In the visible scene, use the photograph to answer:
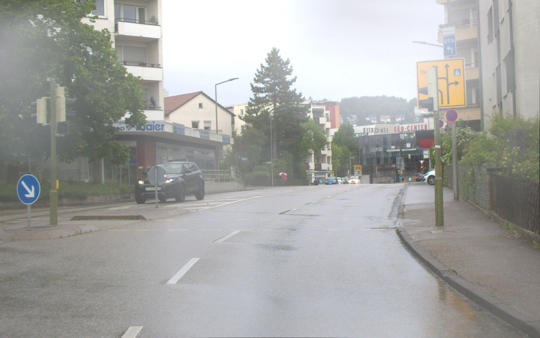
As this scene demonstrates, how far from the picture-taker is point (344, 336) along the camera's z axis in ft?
26.7

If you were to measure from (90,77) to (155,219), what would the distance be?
1988 cm

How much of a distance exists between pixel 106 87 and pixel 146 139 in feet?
40.9

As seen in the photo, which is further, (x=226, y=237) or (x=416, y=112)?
(x=416, y=112)

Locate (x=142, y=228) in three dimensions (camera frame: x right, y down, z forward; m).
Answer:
(-2.84, 1.42, 21.84)

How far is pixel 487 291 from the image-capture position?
10.3 metres

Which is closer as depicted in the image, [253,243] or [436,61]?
[253,243]

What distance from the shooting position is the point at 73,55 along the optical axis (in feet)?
140

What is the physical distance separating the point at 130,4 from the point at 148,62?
398 centimetres

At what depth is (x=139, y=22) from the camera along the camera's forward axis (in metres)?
66.6

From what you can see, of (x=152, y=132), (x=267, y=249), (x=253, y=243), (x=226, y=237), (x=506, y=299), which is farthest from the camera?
(x=152, y=132)

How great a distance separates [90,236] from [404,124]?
1338 centimetres

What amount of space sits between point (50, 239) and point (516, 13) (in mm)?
21902

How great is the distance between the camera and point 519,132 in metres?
23.6

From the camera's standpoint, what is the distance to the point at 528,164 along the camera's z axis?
2130 centimetres

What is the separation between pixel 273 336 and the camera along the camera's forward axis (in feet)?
27.3

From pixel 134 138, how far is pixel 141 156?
357 cm

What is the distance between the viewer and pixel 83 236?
64.2 feet

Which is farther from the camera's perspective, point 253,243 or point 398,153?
point 398,153

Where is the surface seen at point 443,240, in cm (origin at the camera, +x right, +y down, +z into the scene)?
(294, 125, 1614)

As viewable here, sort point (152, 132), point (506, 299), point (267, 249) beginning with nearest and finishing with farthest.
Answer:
point (506, 299), point (267, 249), point (152, 132)

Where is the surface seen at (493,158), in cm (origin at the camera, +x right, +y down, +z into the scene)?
(542, -18, 2323)

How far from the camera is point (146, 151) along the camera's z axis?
5678 cm
